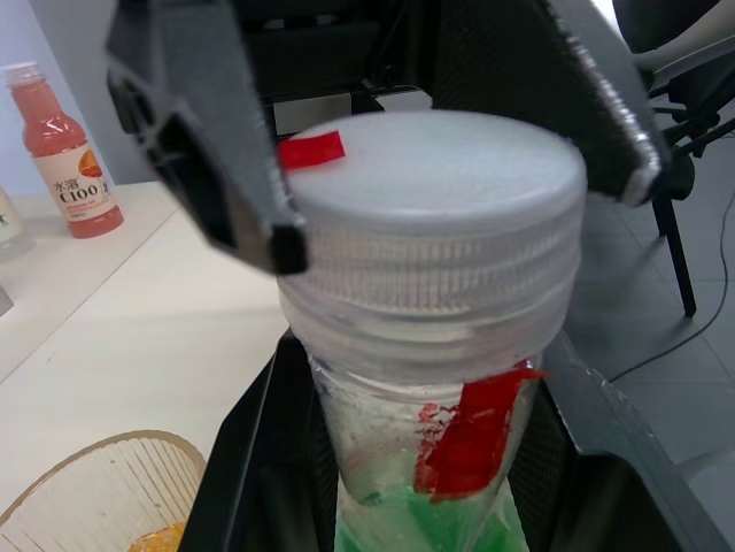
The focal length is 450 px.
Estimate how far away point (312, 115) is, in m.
0.103
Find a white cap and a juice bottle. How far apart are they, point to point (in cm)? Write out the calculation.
White cap: pixel (18, 74), depth ~ 47.2 cm
Juice bottle: pixel (54, 138), depth ~ 50.1 cm
Offset in the image plane ~ 6.2 cm
Depth offset = 50.1 - 47.2 = 2.9 cm
Distance = sqrt(offset in the image plane**2 + depth offset**2) = sqrt(6.2**2 + 2.9**2) = 6.8 cm
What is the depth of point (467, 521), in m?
0.070
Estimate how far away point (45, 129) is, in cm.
49.5
